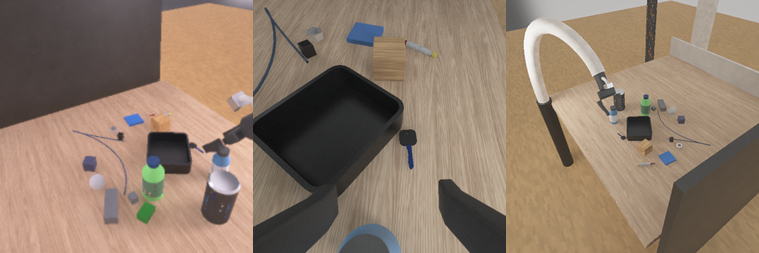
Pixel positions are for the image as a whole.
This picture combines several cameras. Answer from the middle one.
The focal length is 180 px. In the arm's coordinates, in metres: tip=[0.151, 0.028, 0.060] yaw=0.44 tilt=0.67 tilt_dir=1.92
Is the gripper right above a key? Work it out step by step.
Key: at (408, 142)
Spot straight below the gripper: (389, 214)
Offset right in the picture ≈ 0.027 m
Offset up in the picture ≈ 0.087 m
Picture right, in the arm's axes = (cos(yaw), sin(yaw)) = (cos(0.44), sin(0.44)) = (0.905, 0.426)
Picture up, in the arm's axes = (-sin(yaw), cos(yaw)) = (-0.426, 0.905)
Move = offset right * picture right + offset up * picture up = 0.027 * (0.905, 0.426) + 0.087 * (-0.426, 0.905) = (-0.013, 0.090) m
Target = tip + move = (0.151, 0.028) + (-0.013, 0.090) = (0.138, 0.118) m
Length of the move = sqrt((-0.013)^2 + 0.090^2) = 0.091 m
Lined up (within 0.02 m)? 0.091 >= 0.02, so no
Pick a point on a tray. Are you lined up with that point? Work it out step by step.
Tray: at (328, 128)
Spot straight below the gripper: (389, 214)
Offset right in the picture ≈ -0.084 m
Offset up in the picture ≈ 0.110 m
Picture right, in the arm's axes = (cos(yaw), sin(yaw)) = (cos(0.44), sin(0.44)) = (0.905, 0.426)
Picture up, in the arm's axes = (-sin(yaw), cos(yaw)) = (-0.426, 0.905)
Move = offset right * picture right + offset up * picture up = -0.084 * (0.905, 0.426) + 0.110 * (-0.426, 0.905) = (-0.123, 0.064) m
Target = tip + move = (0.151, 0.028) + (-0.123, 0.064) = (0.028, 0.092) m
Length of the move = sqrt((-0.123)^2 + 0.064^2) = 0.139 m
Lined up (within 0.02 m)? 0.139 >= 0.02, so no
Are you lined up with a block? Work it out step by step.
Block: at (389, 58)
Spot straight below the gripper: (389, 214)
Offset right in the picture ≈ 0.000 m
Offset up in the picture ≈ 0.206 m
Picture right, in the arm's axes = (cos(yaw), sin(yaw)) = (cos(0.44), sin(0.44)) = (0.905, 0.426)
Picture up, in the arm's axes = (-sin(yaw), cos(yaw)) = (-0.426, 0.905)
Move = offset right * picture right + offset up * picture up = 0.000 * (0.905, 0.426) + 0.206 * (-0.426, 0.905) = (-0.088, 0.186) m
Target = tip + move = (0.151, 0.028) + (-0.088, 0.186) = (0.063, 0.214) m
Length of the move = sqrt((-0.088)^2 + 0.186^2) = 0.206 m
Lined up (within 0.02 m)? 0.206 >= 0.02, so no
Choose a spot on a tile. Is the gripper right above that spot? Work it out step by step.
Tile: at (364, 34)
Spot straight below the gripper: (389, 214)
Offset right in the picture ≈ -0.049 m
Offset up in the picture ≈ 0.325 m
Picture right, in the arm's axes = (cos(yaw), sin(yaw)) = (cos(0.44), sin(0.44)) = (0.905, 0.426)
Picture up, in the arm's axes = (-sin(yaw), cos(yaw)) = (-0.426, 0.905)
Move = offset right * picture right + offset up * picture up = -0.049 * (0.905, 0.426) + 0.325 * (-0.426, 0.905) = (-0.183, 0.273) m
Target = tip + move = (0.151, 0.028) + (-0.183, 0.273) = (-0.032, 0.301) m
Length of the move = sqrt((-0.183)^2 + 0.273^2) = 0.329 m
Lined up (within 0.02 m)? 0.329 >= 0.02, so no
